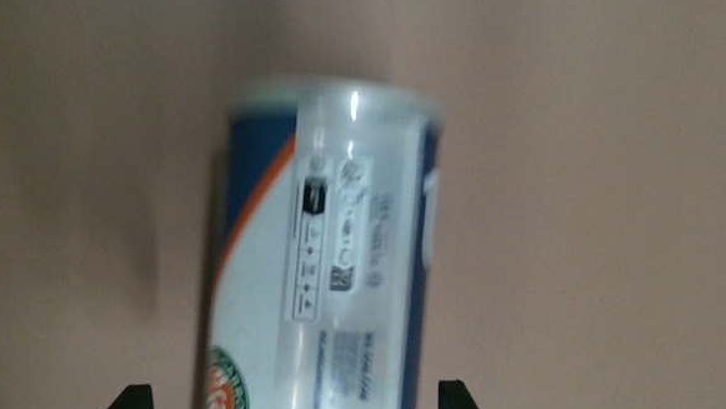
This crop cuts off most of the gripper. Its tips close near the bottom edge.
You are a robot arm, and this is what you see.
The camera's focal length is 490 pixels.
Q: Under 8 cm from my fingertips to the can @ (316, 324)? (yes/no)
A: yes
